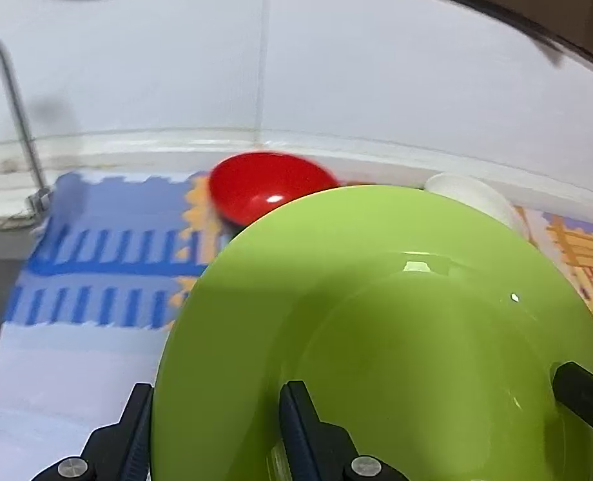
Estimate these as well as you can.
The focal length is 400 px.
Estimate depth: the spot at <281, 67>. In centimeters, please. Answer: 36.6 centimeters
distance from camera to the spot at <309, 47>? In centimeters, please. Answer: 35.5 centimeters
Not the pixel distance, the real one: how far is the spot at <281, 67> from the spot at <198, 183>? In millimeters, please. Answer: 149 millimeters
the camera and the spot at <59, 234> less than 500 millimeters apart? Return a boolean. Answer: True
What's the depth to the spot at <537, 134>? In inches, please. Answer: 17.4 inches
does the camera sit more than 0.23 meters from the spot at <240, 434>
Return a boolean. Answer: False
